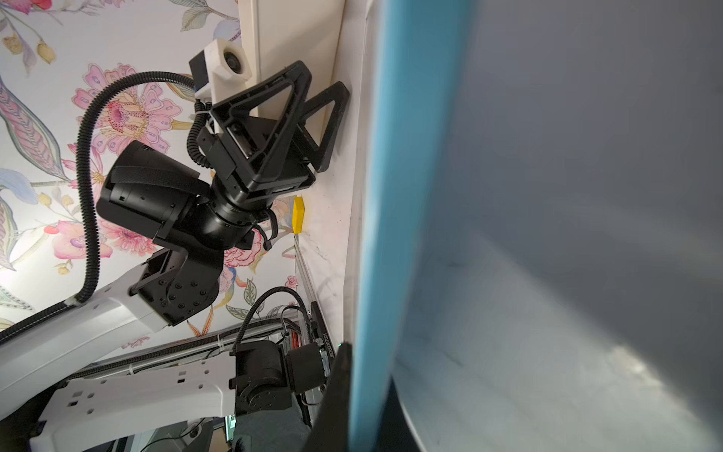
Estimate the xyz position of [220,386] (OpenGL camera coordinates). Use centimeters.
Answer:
(-17.5, -20.8, -33.3)

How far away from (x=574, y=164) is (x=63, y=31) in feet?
2.037

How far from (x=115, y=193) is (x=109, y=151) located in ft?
1.161

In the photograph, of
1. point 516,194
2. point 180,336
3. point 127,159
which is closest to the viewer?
point 516,194

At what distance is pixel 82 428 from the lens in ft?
0.883

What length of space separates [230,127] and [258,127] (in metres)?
0.021

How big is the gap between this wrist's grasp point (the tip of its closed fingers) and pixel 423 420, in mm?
128

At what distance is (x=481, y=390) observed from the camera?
0.125 metres

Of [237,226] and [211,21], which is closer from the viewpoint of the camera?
[237,226]

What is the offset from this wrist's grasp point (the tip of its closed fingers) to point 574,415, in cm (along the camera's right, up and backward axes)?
(7.6, -1.3, 0.8)

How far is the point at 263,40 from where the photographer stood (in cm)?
20.8

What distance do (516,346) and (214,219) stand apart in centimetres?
24.4

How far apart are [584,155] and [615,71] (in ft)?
0.069

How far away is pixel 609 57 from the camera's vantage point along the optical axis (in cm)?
6.8

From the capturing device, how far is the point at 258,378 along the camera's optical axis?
0.352 meters

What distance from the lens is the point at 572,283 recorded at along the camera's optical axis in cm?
8.3

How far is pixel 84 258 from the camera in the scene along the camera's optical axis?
0.516 m

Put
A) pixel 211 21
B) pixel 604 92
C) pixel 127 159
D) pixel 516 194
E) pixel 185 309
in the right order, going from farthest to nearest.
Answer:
1. pixel 211 21
2. pixel 185 309
3. pixel 127 159
4. pixel 516 194
5. pixel 604 92

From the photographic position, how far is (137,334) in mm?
248

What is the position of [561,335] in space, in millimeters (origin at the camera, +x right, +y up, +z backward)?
(73, -38, -88)

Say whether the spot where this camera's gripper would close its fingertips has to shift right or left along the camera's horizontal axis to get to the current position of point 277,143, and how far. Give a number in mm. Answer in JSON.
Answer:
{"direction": "left", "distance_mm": 54}

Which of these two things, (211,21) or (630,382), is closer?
(630,382)

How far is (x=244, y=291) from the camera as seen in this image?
0.701 m

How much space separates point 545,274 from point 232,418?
42.8 centimetres

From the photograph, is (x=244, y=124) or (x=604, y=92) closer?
(x=604, y=92)

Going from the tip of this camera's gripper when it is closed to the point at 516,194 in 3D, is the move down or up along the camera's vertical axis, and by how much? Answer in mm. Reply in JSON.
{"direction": "up", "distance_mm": 59}

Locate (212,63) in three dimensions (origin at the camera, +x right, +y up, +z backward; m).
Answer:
(-0.118, 0.120, -0.212)
